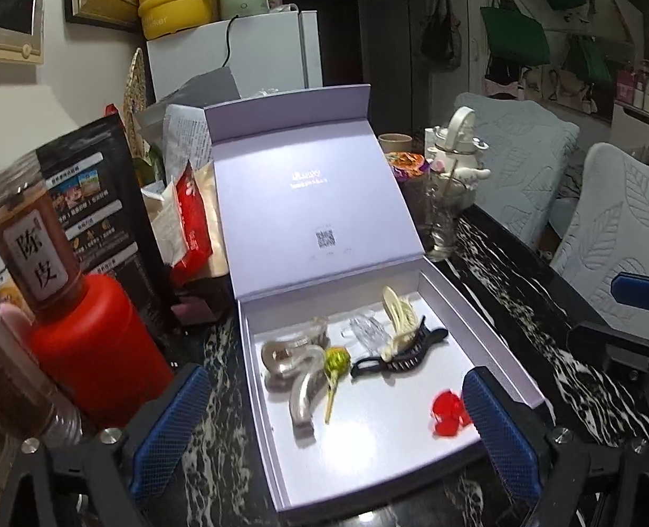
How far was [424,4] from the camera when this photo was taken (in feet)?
6.719

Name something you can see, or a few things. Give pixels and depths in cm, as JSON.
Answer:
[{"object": "thin stem", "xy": [330, 402], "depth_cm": 28.1}]

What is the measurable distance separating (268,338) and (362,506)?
21.1cm

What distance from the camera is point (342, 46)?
3116mm

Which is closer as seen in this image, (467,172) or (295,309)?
(295,309)

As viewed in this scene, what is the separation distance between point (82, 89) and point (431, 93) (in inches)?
94.19

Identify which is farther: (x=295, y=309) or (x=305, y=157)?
(x=305, y=157)

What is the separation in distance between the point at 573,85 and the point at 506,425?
2.615 m

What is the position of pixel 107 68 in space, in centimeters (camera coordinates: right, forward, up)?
(-56.4, 58.6, 51.1)

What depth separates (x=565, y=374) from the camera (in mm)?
268

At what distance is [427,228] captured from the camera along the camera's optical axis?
1.438ft

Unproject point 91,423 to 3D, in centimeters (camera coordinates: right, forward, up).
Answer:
(-19.0, 18.7, -12.7)

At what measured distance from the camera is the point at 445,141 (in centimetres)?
51.2

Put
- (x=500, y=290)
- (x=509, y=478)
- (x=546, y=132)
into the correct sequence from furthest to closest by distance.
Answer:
1. (x=546, y=132)
2. (x=500, y=290)
3. (x=509, y=478)

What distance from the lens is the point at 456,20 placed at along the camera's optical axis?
152.8 centimetres

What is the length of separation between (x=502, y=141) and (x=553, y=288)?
0.522m

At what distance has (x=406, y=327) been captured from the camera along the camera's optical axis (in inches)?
12.90

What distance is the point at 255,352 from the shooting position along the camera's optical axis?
340 millimetres
